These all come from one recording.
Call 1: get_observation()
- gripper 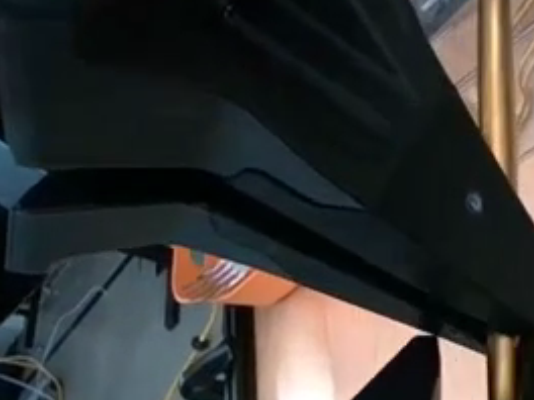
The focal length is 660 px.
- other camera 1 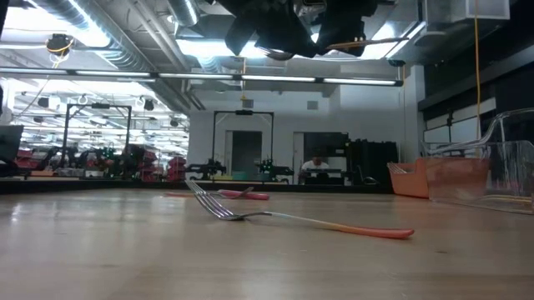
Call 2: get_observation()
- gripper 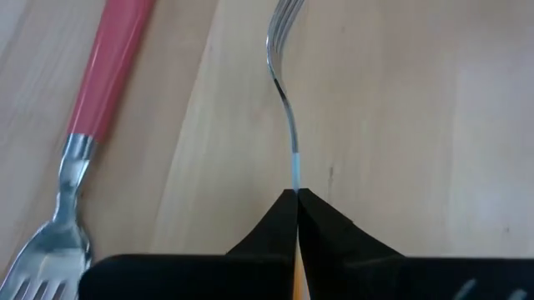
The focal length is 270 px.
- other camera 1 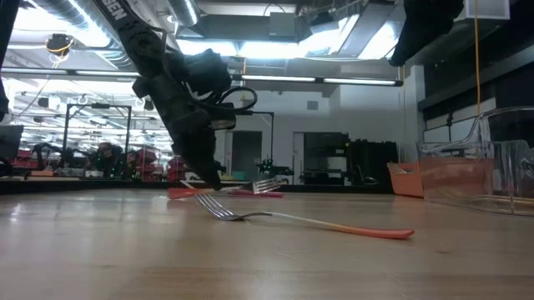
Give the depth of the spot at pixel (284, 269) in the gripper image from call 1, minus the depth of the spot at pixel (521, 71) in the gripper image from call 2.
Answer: -59 mm
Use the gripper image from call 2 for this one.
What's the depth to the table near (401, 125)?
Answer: 145 mm
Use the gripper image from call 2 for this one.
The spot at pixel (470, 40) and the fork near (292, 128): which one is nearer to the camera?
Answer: the fork near (292, 128)
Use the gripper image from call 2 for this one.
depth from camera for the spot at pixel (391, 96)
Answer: 147 mm
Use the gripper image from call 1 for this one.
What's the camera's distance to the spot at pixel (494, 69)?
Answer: 112 mm
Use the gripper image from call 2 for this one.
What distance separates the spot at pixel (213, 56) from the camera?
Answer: 133 mm
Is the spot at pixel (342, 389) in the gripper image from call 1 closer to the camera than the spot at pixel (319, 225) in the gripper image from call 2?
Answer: nope
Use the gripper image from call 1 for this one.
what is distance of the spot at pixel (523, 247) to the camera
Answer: 94 mm
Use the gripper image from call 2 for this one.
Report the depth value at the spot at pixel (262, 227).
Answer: 72 mm
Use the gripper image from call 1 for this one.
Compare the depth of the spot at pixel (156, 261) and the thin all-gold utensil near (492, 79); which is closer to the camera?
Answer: the thin all-gold utensil near (492, 79)
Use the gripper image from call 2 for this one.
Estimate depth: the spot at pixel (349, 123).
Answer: 139 mm
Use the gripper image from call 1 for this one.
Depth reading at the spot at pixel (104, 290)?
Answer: 4118 mm
